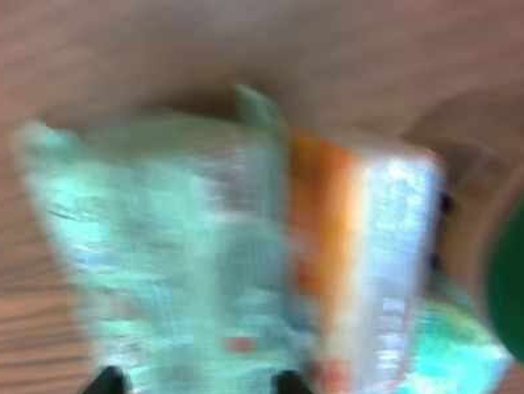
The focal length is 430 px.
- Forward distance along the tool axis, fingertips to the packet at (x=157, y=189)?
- About 4.0 cm.
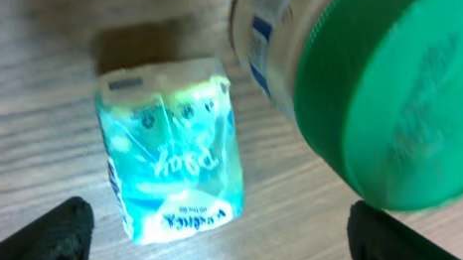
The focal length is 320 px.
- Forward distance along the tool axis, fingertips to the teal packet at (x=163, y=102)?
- About 2.9 cm.
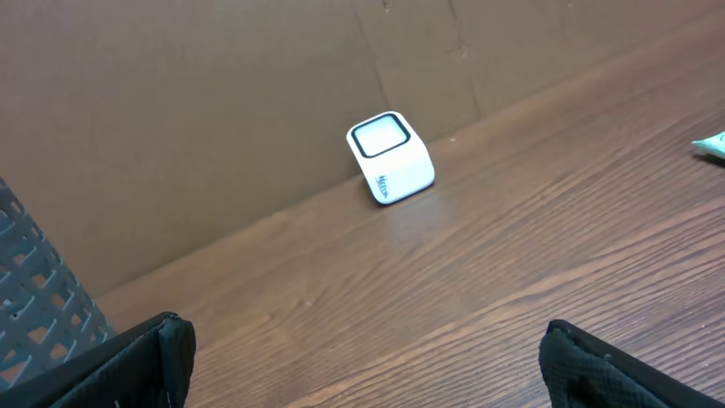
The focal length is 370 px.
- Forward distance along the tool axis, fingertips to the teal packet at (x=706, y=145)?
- About 26.1 cm.
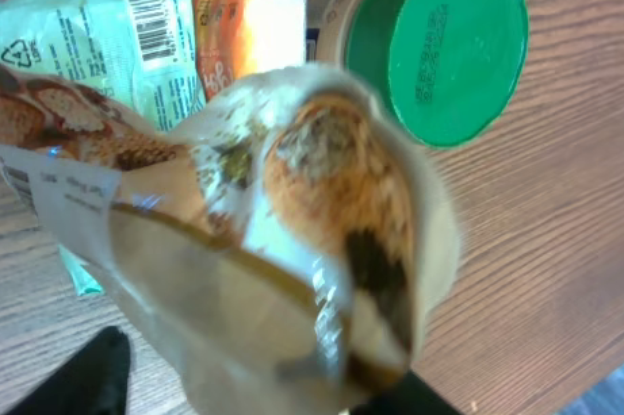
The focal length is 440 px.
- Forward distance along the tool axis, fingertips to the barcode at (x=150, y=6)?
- About 9.6 cm.
